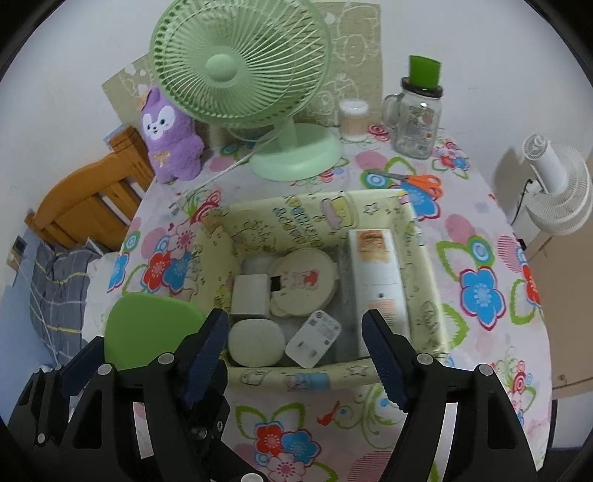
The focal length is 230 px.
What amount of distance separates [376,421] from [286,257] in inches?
8.00

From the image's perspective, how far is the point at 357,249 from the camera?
0.673ft

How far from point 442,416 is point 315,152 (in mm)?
381

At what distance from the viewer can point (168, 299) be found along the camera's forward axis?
0.113 m

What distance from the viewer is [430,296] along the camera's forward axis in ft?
0.454

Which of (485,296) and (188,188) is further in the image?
(188,188)

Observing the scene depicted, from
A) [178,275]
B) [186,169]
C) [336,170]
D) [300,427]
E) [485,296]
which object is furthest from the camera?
[186,169]

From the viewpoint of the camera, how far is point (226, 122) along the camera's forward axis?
25.1 cm

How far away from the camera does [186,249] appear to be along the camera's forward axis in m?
0.320

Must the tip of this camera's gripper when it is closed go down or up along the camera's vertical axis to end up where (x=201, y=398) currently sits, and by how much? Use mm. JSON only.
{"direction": "down", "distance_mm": 21}

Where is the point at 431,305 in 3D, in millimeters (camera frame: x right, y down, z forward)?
(94, 36, 135)

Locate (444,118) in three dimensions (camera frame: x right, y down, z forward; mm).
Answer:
(357, -323, 386)

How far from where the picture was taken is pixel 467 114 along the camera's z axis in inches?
14.13

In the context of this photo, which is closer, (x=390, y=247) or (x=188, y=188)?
(x=390, y=247)

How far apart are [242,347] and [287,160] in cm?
29.2

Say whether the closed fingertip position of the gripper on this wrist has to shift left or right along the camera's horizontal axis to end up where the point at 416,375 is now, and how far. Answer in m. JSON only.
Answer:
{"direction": "right", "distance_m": 0.041}

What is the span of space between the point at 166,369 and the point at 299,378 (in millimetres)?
83

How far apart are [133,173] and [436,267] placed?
2.182ft

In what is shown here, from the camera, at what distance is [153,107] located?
312mm

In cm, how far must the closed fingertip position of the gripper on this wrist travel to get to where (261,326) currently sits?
8.6

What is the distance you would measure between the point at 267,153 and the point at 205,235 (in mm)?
235

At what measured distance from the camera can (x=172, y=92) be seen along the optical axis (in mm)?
206

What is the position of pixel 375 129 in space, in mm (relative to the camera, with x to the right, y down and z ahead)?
(170, -262, 409)

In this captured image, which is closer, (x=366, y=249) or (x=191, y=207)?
(x=366, y=249)

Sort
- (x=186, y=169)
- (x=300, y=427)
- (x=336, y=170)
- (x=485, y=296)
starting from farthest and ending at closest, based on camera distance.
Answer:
(x=186, y=169), (x=336, y=170), (x=485, y=296), (x=300, y=427)

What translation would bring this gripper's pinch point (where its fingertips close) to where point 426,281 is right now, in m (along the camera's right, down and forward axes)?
(0.094, -0.016, 0.016)

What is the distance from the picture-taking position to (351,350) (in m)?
0.208
